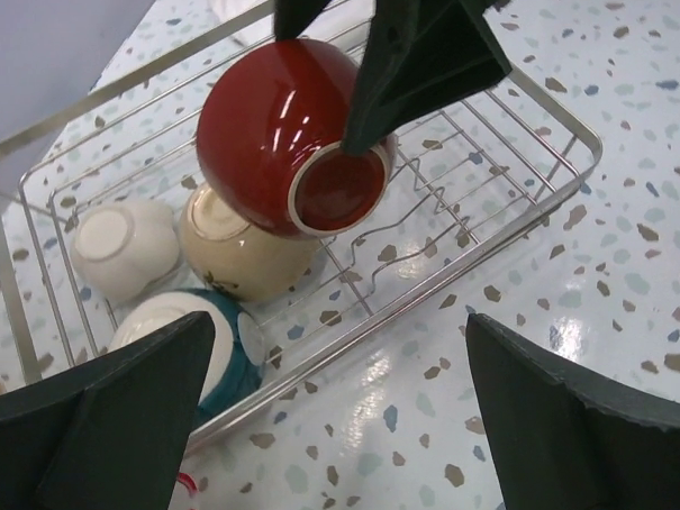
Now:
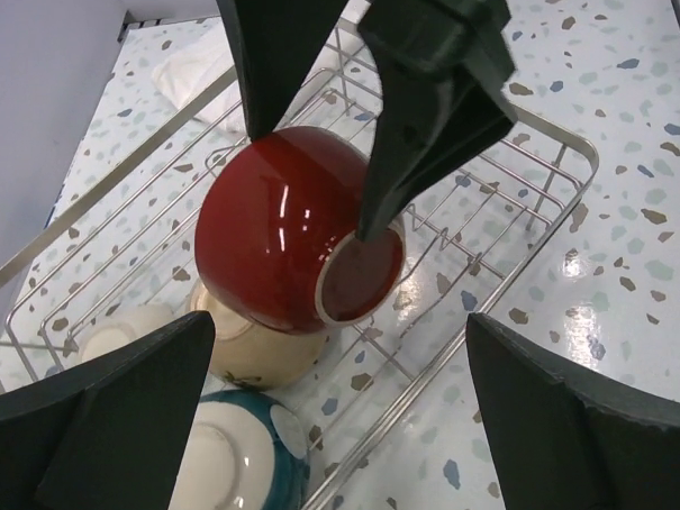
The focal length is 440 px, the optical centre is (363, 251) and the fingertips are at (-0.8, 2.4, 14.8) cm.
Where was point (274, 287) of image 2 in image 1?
[261, 182]
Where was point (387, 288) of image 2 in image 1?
[362, 211]
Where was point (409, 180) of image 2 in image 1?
[395, 97]
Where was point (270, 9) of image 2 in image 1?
out of view
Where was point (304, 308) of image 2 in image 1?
[281, 204]
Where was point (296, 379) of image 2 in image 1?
[270, 299]
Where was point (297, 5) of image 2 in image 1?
out of view
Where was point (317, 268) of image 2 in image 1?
[297, 166]
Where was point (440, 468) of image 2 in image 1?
[381, 411]
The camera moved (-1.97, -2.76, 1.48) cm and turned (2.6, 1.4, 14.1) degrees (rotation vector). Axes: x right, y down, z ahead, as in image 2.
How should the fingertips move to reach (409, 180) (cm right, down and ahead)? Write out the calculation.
In image 1: (395, 97)
Lens distortion: small
Without the rotation = (395, 97) rotated by (-2.6, -1.4, -14.1) degrees = (348, 117)
Disparity in y = 117 - 180 = -63 px
Pixels from centre = 117 - 251 = -134 px
Depth = (focal length · move down - pixels from centre · move ahead) / disparity = (440 · (-2.76) - (-134) · 1.48) / (-63) = (-1214.4 - (-198.32)) / (-63) = -1016.08 / (-63) = 16.1 cm
Right of the camera = (x - centre x) · depth / focal length = (409 - 363) · 16.1 / 440 = 1.7 cm
Down from the camera = (y - centre y) · depth / focal length = (180 - 251) · 16.1 / 440 = -2.6 cm
Offset = (right, down, depth) - fingertips = (1.7, -2.6, 16.1) - (-0.8, 2.4, 14.8) = (2.5, -5.0, 1.3) cm
Between the fingers? no
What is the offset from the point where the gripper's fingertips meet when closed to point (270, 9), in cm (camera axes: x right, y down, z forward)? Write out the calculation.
In image 1: out of view, so can't triangulate
Depth ≈ 16.2 cm
Right of the camera = (x - centre x) · depth / focal length = (270 - 363) · 16.2 / 440 = -3.4 cm
Down from the camera = (y - centre y) · depth / focal length = (9 - 251) · 16.2 / 440 = -8.9 cm
Offset = (right, down, depth) - fingertips = (-3.4, -8.9, 16.2) - (-0.8, 2.4, 14.8) = (-2.6, -11.3, 1.4) cm
Between the fingers? no
